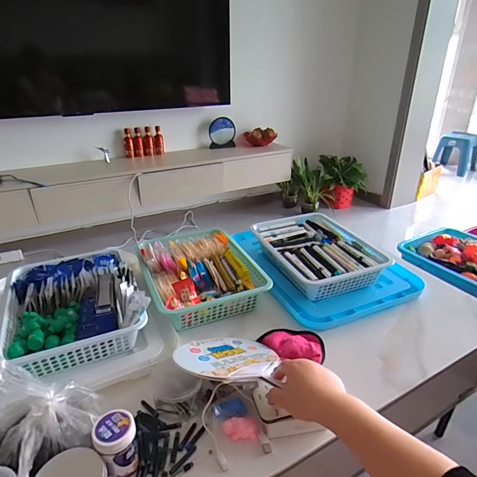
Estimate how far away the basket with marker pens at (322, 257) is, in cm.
96.9
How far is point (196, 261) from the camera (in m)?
0.836
